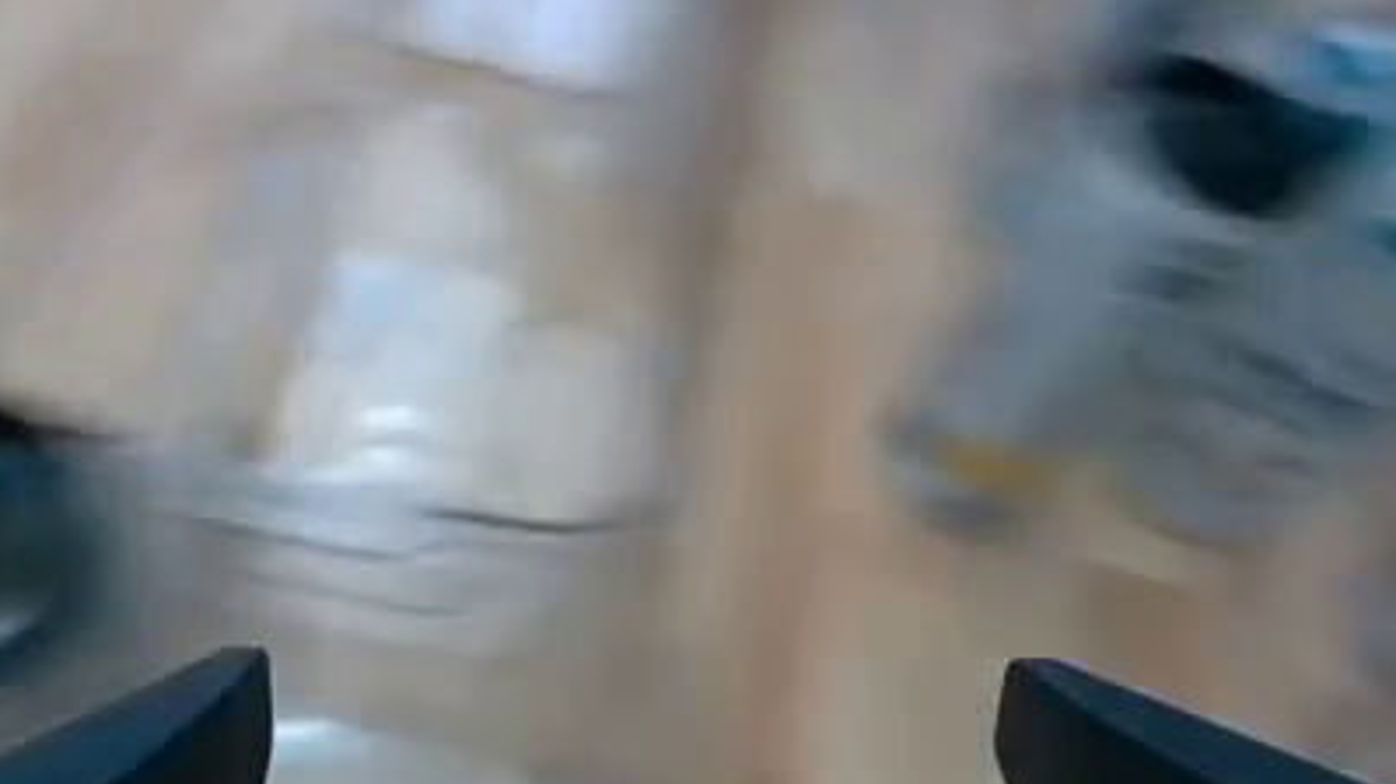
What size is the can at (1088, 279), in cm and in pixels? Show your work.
Physical span: about 15.7 cm
Edges: (903, 488), (1261, 86)
Span in pixels = sqrt((1261 - 903)^2 + (488 - 86)^2) = 538 px
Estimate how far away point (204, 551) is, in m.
0.347
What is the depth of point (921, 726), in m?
0.356
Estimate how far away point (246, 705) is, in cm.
9.9
